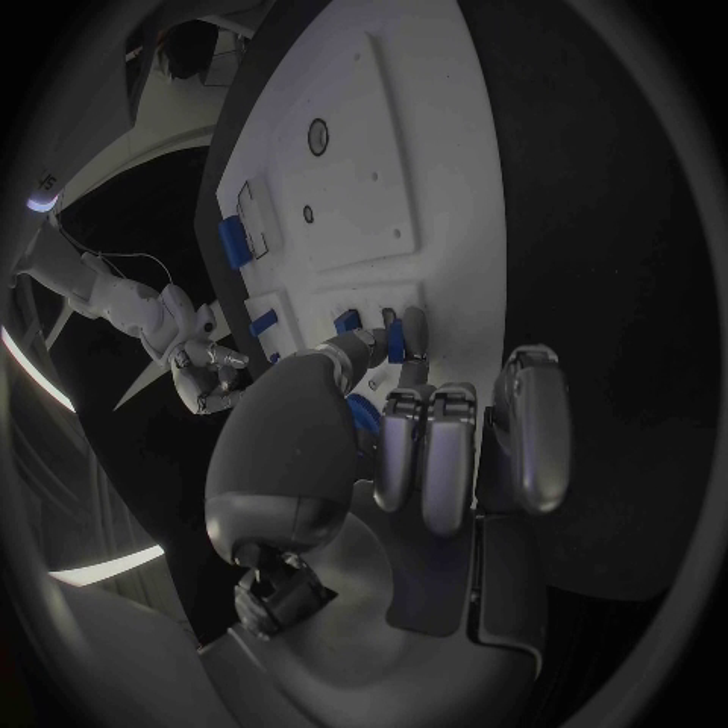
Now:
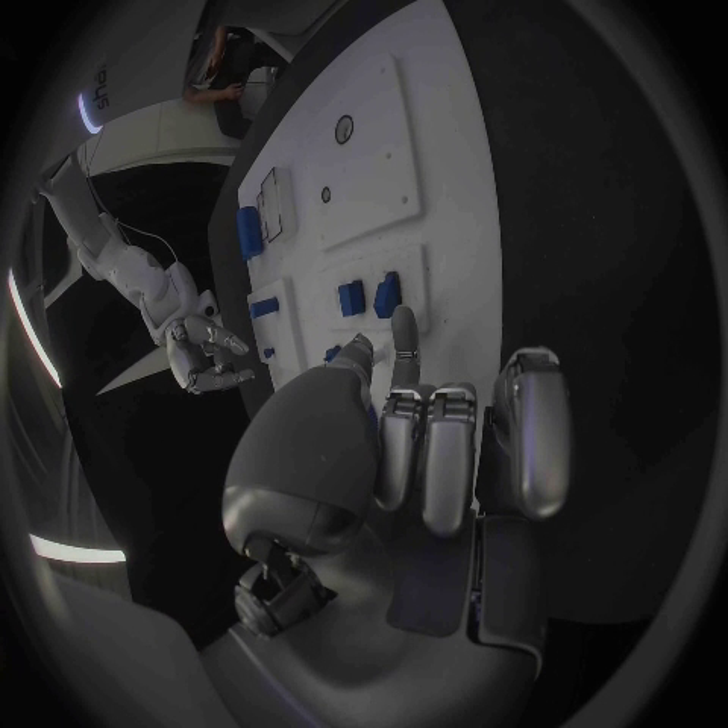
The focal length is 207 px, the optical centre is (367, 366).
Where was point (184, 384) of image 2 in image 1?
[194, 409]
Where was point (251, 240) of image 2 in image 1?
[238, 252]
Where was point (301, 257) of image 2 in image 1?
[292, 271]
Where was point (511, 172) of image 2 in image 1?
[526, 201]
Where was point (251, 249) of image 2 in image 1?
[240, 261]
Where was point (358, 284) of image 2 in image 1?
[354, 314]
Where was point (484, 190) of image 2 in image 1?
[492, 225]
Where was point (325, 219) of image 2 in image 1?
[311, 240]
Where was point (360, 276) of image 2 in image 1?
[355, 306]
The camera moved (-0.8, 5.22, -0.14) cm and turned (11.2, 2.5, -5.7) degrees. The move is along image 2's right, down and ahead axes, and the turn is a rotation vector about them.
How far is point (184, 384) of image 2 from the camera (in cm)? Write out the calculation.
Match in image 1: (194, 409)
Lens distortion: too large to triangulate
Depth ~ 24.7 cm
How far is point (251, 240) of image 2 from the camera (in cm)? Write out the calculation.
Match in image 1: (238, 252)
Lens distortion: too large to triangulate
Depth ~ 25.2 cm
